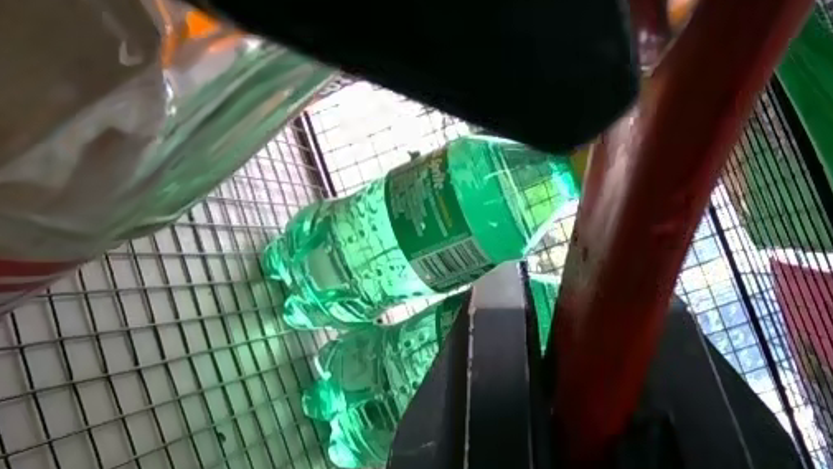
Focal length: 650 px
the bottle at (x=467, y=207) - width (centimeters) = 5.6
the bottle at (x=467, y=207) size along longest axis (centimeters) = 13.5
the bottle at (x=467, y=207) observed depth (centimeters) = 26.0
